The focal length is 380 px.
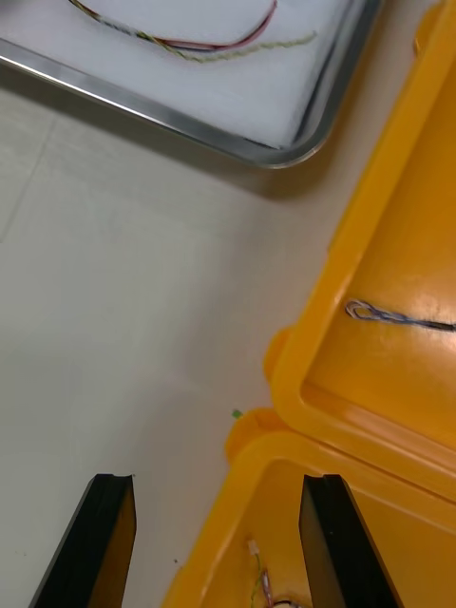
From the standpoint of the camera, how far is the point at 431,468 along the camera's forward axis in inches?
7.72

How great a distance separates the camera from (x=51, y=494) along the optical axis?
247 mm

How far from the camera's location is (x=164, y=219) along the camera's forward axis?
24.9cm

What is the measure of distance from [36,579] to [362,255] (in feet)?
0.964

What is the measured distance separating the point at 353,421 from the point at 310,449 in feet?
0.113

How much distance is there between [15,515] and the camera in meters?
0.248

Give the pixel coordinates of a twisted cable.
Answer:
(399, 317)

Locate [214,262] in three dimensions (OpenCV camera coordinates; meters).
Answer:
(-0.004, -0.027, 0.251)

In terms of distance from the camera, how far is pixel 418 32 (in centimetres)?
25.7

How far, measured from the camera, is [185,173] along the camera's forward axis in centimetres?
25.0

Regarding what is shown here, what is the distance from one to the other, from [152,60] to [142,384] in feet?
0.712

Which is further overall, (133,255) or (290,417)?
(133,255)

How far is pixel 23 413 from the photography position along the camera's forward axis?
0.245 metres

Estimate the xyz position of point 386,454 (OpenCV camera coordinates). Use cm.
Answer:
(8.7, 7.9, 19.4)

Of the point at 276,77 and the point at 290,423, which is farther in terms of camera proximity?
the point at 276,77

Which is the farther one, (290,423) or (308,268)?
(308,268)

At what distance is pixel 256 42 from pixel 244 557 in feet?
1.159

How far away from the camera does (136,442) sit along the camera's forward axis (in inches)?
9.79
